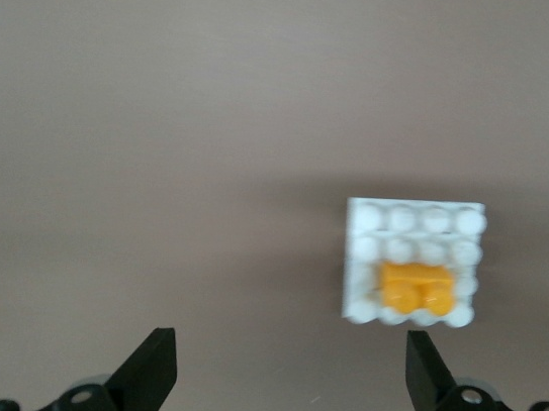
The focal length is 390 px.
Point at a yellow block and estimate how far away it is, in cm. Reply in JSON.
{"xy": [412, 287], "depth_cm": 34.3}
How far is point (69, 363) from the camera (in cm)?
43.3
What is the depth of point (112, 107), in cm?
37.3
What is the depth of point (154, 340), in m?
0.136
